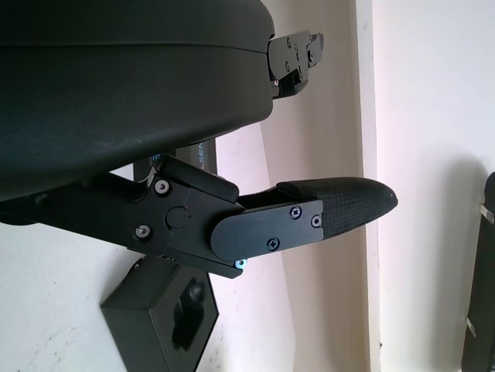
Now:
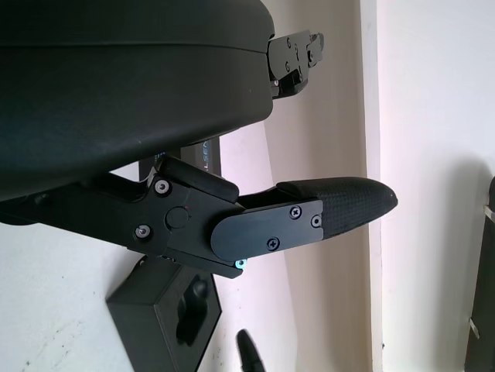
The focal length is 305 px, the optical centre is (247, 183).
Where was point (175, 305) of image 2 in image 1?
[171, 309]
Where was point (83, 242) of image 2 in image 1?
[76, 246]
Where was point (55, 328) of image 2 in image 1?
[47, 335]
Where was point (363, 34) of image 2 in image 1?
[359, 34]
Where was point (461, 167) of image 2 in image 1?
[457, 166]
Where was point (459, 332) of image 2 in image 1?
[456, 330]
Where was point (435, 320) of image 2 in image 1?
[432, 319]
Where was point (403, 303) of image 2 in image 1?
[400, 302]
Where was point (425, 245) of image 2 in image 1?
[422, 244]
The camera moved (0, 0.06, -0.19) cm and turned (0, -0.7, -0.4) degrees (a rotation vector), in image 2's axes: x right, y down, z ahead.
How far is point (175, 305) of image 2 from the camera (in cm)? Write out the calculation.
Same point in image 1: (171, 309)
Lens distortion: small
Without the rotation = (171, 309) rotated by (0, 0.7, 0.4) degrees = (174, 308)
Disparity in y = 308 − 305 = 3 px, too small to triangulate
Estimated depth ≈ 12.9 cm
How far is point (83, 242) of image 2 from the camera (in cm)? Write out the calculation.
Same point in image 1: (76, 246)
Lens distortion: small
Without the rotation = (76, 246) rotated by (0, 0.7, 0.4) degrees = (80, 244)
Disparity in x = 80 − 83 = -3 px, too small to triangulate
Estimated depth ≈ 11.7 cm
